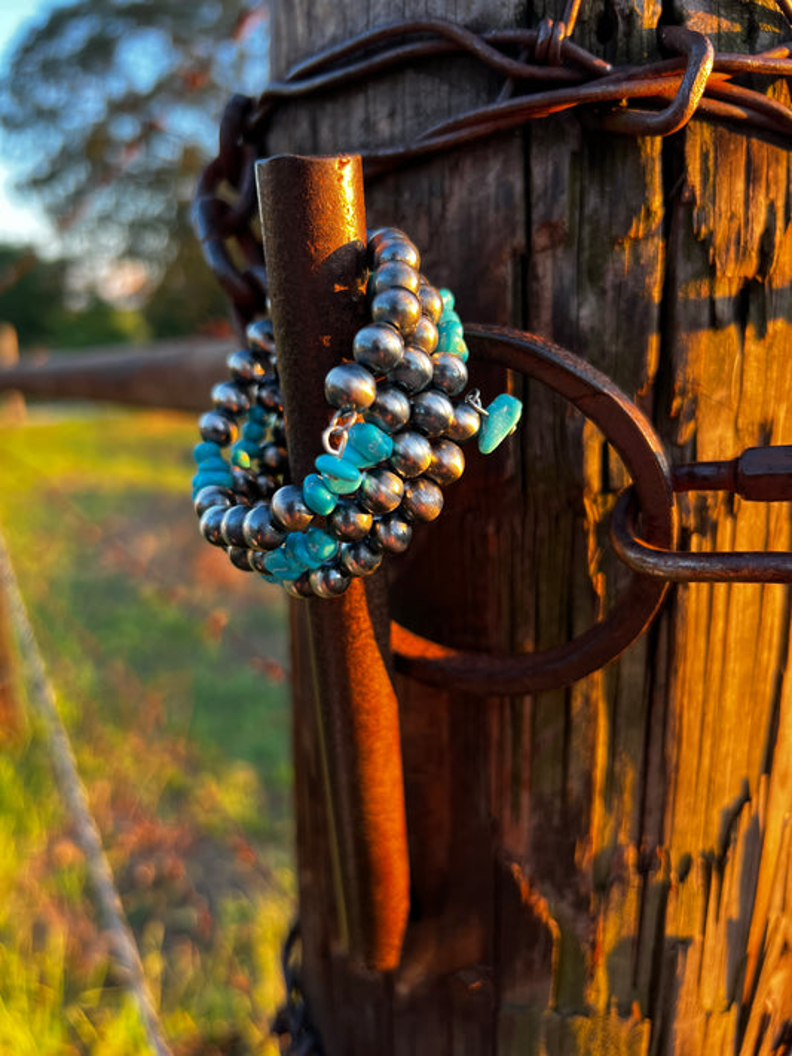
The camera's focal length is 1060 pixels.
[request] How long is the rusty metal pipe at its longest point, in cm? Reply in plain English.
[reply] Roughly 18 centimetres at its longest.
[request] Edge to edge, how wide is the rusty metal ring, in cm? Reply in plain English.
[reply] That'd be about 7 centimetres.
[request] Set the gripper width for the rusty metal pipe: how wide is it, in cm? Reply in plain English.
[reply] I'd estimate 2 centimetres.
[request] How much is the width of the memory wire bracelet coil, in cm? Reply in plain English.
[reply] roughly 7 centimetres
